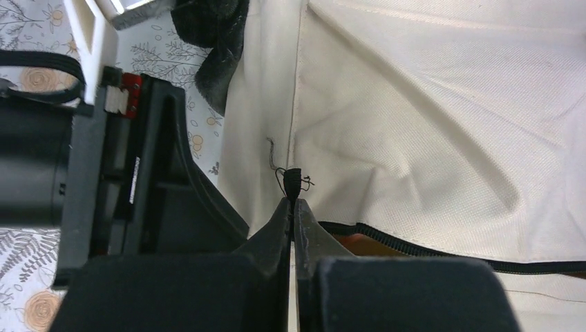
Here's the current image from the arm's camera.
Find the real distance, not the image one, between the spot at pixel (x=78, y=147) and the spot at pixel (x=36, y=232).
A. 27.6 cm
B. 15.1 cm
A
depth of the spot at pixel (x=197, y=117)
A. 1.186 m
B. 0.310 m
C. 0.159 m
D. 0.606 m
B
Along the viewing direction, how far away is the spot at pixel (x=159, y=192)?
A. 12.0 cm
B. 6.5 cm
A
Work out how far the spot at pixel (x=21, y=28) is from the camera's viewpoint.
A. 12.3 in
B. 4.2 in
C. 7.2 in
A
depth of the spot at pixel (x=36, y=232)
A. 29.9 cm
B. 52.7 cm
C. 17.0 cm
A
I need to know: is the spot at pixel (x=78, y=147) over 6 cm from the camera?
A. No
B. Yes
B
